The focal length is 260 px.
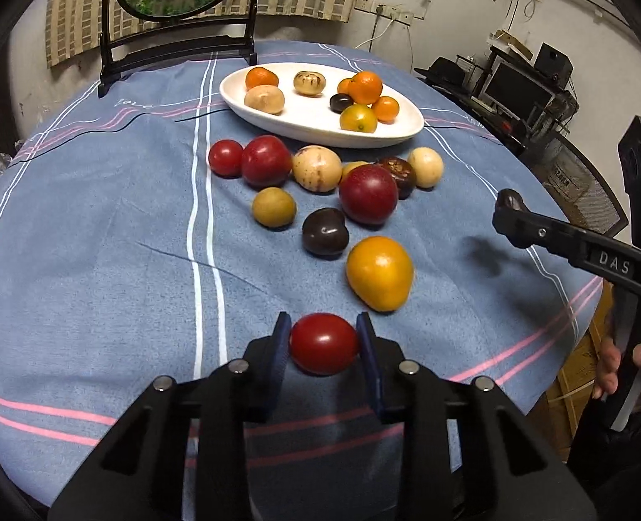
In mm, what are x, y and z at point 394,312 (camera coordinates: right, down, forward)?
(43, 31, 144)

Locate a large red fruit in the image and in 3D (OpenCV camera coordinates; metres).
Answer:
[367,193], at (0.030, -0.043, 0.159)

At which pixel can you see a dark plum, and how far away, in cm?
[325,232], 14.9 cm

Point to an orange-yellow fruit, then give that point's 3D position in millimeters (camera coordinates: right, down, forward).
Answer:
(380, 272), at (30, 6, 126)

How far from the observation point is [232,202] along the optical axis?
0.170 m

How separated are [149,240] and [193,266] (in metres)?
0.041

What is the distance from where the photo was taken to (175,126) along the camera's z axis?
0.699ft

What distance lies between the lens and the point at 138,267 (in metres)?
0.130

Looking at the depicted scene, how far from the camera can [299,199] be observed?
0.186 meters

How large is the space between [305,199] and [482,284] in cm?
15.3

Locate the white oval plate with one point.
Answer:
(406,129)

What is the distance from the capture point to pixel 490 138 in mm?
374

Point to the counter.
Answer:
(115, 248)

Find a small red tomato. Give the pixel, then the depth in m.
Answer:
(324, 343), 0.102 m

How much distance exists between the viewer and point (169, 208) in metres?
0.159

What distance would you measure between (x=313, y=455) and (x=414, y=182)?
209mm

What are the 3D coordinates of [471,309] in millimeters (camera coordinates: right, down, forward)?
(105, 34, 153)

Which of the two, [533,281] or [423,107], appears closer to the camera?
[533,281]

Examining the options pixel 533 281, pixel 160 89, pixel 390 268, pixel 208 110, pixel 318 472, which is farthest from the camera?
pixel 160 89

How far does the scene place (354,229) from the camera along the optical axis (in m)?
0.176

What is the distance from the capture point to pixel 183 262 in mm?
139

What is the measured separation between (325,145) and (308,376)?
194mm

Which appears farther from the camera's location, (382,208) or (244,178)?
(244,178)
